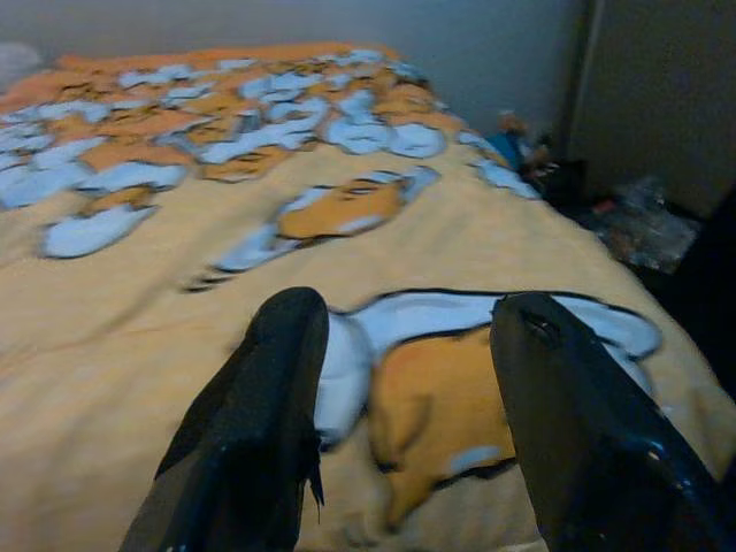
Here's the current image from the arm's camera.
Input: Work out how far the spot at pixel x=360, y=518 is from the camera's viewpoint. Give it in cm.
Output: 30.5 cm.
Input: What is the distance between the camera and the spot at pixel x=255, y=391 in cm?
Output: 6.7 cm.
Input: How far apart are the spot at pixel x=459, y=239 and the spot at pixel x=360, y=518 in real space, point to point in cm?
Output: 24.2 cm.
